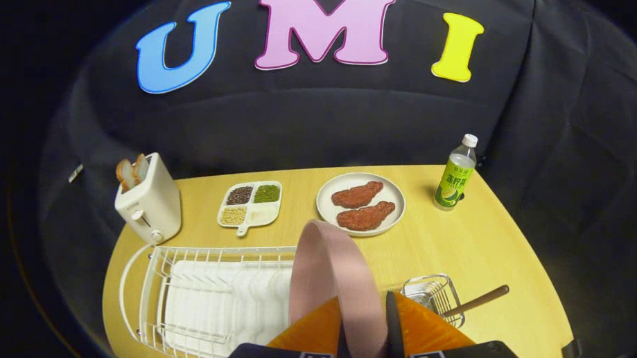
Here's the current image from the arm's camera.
From where the camera stands, is the basket at pixel <434, 291> or point <224, 283> closer? Answer: The basket at pixel <434, 291>, I think.
Could you estimate how far point <278, 355> is from the camera? Answer: I'd estimate 5.9 centimetres.
Estimate depth: point <440, 265>. Answer: Maybe 34.1 centimetres.
The basket at pixel <434, 291> to point <224, 283>, how far? Answer: It's about 35.7 centimetres.
